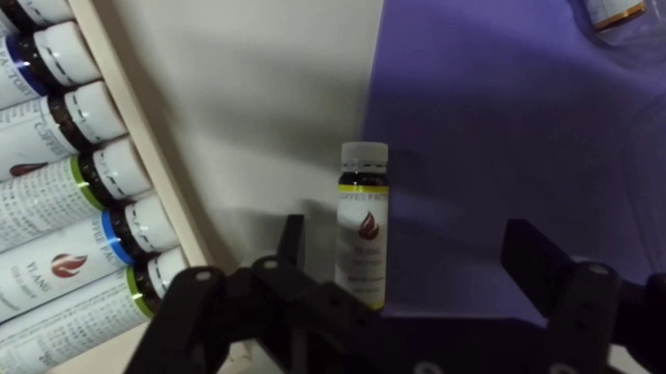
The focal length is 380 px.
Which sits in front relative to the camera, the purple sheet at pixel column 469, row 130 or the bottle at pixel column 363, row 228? The bottle.
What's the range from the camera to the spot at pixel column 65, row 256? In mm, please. Roughly 140 mm from the viewpoint.
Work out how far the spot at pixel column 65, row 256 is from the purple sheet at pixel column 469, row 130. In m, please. They're about 0.194 m apart.
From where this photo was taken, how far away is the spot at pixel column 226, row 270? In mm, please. Looks like 180 mm.
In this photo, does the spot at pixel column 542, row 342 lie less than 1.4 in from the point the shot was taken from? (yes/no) No
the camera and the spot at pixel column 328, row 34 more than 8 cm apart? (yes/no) Yes
